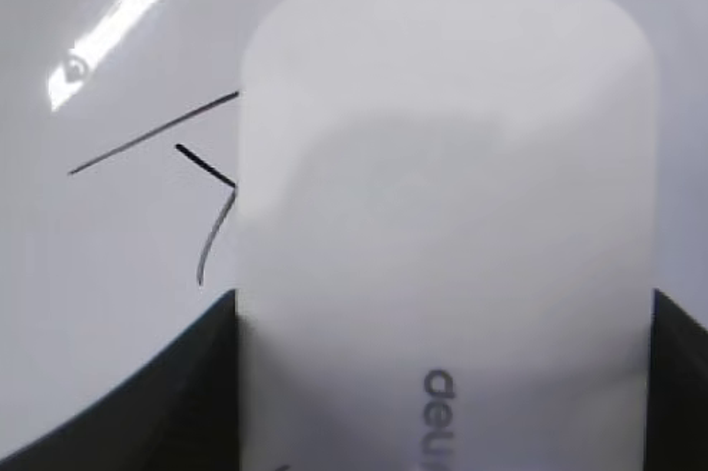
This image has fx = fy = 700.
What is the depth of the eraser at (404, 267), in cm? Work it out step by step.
Actual span ≈ 6.0 cm
Opposite edges: (239, 265), (652, 271)
Apparent span = √((652 − 239)² + (271 − 265)²) = 413 px
Distance from the camera = focal length × actual span / apparent span = 700 × 6.0 / 413 = 10.2 cm
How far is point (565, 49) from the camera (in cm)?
10.0
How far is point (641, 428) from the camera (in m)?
0.10
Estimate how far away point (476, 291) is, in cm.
10.0
